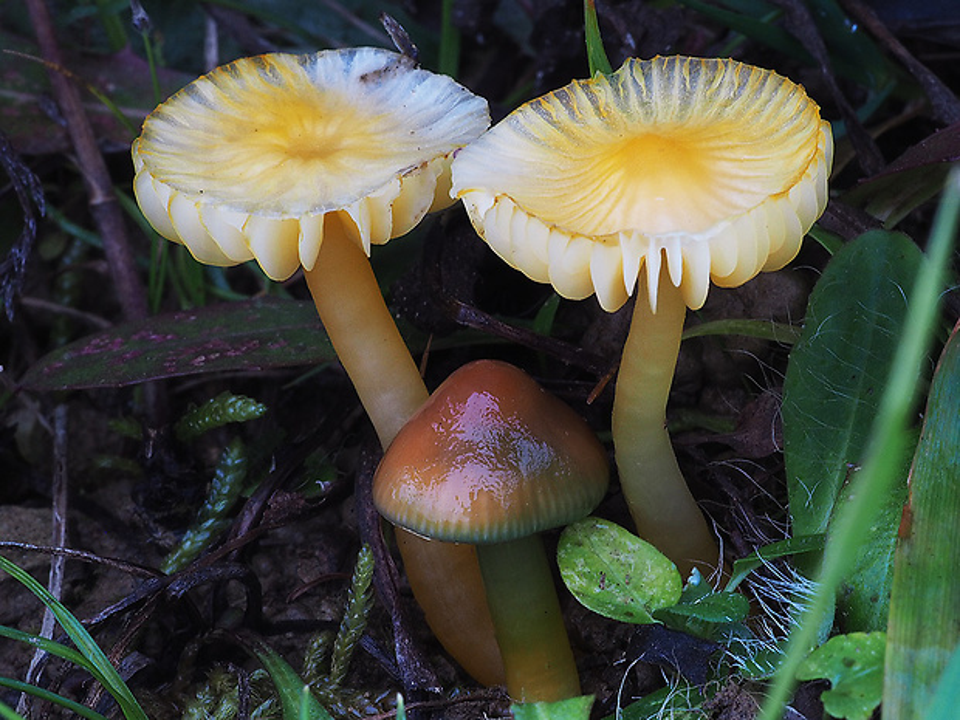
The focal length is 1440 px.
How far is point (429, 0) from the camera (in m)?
0.17
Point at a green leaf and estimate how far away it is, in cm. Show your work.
Location: (847, 404)
Opposite edges: (841, 621), (860, 237)
Apparent span = √((860 - 841)² + (621 - 237)²) = 384 px
Real span ≈ 3.2 cm
Depth = focal length · real span / apparent span = 1440 · 3.2 / 384 = 12.0 cm
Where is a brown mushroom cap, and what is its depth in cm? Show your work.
Location: (491, 460)
Opposite edges: (373, 479), (603, 448)
Apparent span = √((603 - 373)² + (479 - 448)²) = 232 px
Real span ≈ 1.8 cm
Depth = focal length · real span / apparent span = 1440 · 1.8 / 232 = 11.2 cm
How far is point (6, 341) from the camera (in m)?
0.16
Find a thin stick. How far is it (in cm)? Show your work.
Location: (54, 559)
Opposite edges: (24, 714), (64, 408)
Apparent span = √((64 - 24)² + (714 - 408)²) = 309 px
Real span ≈ 2.8 cm
Depth = focal length · real span / apparent span = 1440 · 2.8 / 309 = 13.0 cm
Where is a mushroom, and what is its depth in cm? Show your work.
Location: (319, 211)
Opposite edges: (259, 58), (500, 675)
Apparent span = √((500 - 259)² + (675 - 58)²) = 662 px
Real span ≈ 5.4 cm
Depth = focal length · real span / apparent span = 1440 · 5.4 / 662 = 11.7 cm
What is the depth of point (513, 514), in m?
0.11
